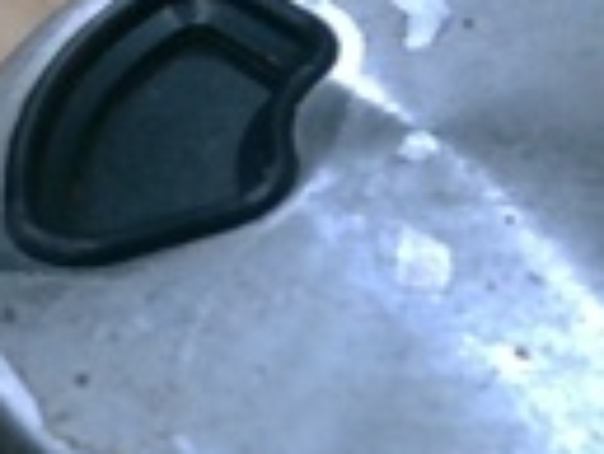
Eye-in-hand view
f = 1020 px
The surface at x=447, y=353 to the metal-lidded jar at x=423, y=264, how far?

Approximately 0.6cm.

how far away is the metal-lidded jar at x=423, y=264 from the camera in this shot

Approximately 6.2cm.

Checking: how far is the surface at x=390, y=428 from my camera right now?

Approximately 5.6cm.

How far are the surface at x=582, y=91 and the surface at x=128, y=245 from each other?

Approximately 3.3cm.

